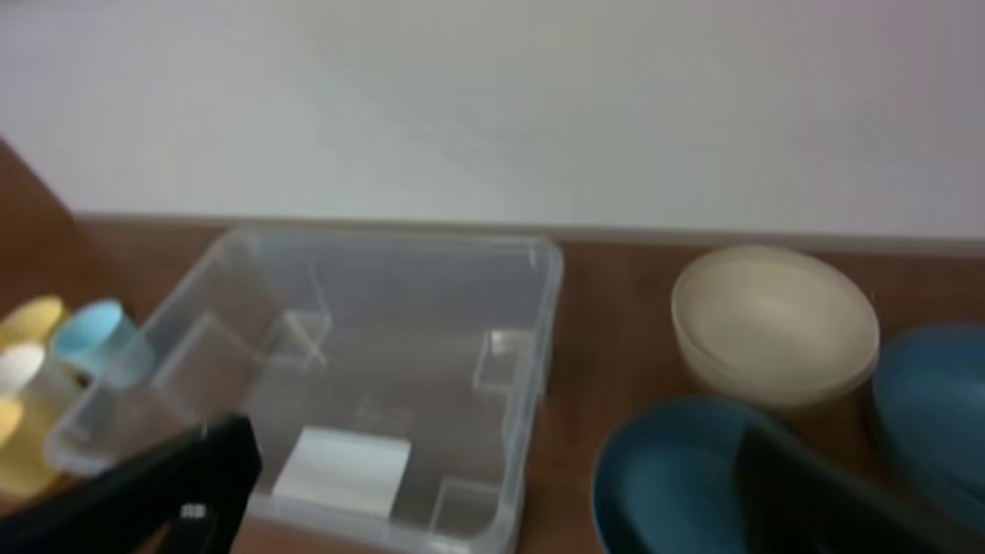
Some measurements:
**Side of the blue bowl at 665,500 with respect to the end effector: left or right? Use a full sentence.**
For alignment with the blue bowl at 665,500, the direction of travel is right.

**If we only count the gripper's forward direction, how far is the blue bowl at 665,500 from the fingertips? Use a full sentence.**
The along-axis distance from the fingertips to the blue bowl at 665,500 works out to 22.4cm.

